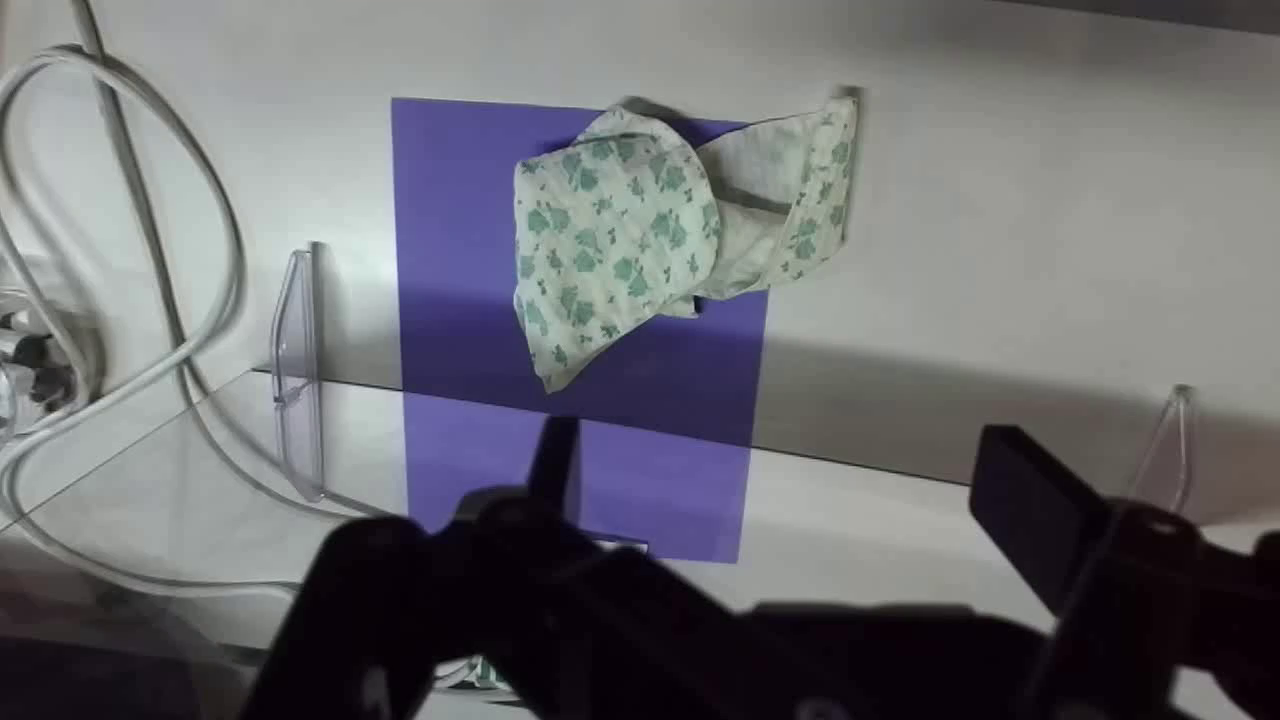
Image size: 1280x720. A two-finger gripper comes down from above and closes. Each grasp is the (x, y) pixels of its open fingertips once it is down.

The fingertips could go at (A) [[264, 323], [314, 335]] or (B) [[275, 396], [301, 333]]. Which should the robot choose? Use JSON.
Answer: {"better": "A", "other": "finger_hits_object"}

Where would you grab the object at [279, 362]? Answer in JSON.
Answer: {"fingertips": [[266, 350], [306, 360]]}

